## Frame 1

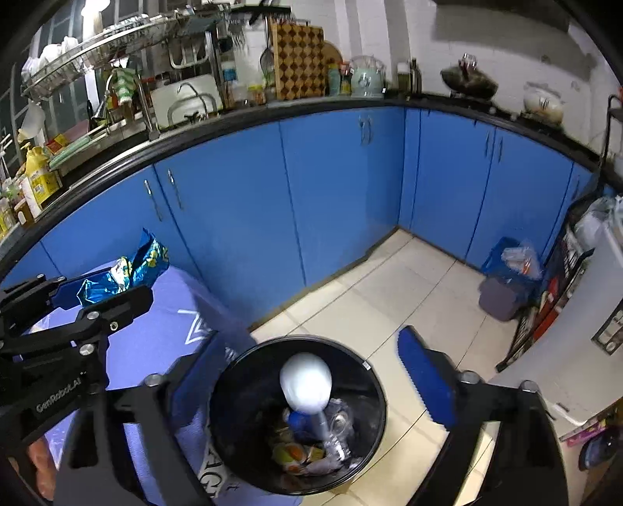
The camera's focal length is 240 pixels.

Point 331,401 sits 434 mm from the camera.
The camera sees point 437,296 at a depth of 989 mm.
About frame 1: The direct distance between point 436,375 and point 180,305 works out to 320 mm.
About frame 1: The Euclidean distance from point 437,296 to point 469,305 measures 172 mm.
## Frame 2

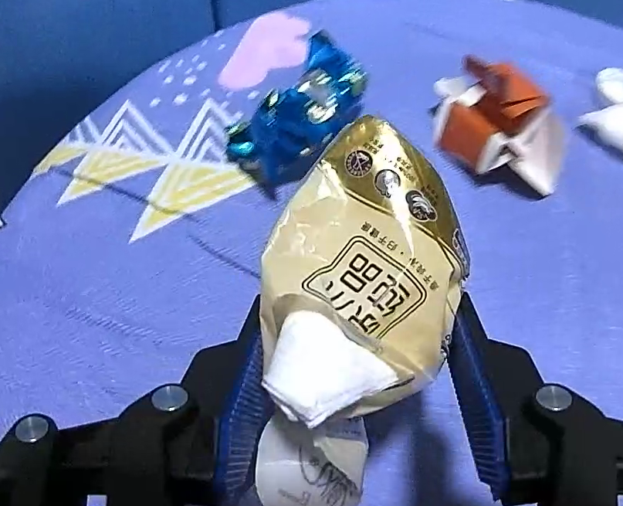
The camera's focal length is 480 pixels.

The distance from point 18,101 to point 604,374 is 371 mm.
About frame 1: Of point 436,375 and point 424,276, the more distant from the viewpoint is point 424,276.
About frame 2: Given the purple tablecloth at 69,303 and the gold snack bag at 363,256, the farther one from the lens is the purple tablecloth.
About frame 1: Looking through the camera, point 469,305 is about 916 mm away.
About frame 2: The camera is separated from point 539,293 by 177 mm.
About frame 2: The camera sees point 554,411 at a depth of 71 mm.
